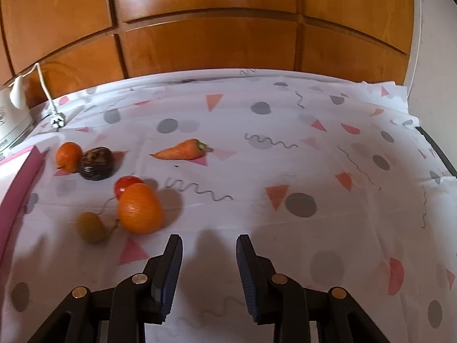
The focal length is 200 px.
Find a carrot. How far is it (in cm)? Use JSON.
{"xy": [190, 149], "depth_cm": 21.3}
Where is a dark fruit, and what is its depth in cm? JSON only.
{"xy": [96, 164], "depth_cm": 19.9}
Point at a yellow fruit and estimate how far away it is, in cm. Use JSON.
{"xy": [90, 228], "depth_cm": 14.3}
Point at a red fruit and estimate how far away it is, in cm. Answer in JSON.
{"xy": [124, 180], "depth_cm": 17.6}
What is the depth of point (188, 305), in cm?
11.8
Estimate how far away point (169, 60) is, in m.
0.37
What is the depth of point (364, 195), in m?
0.17
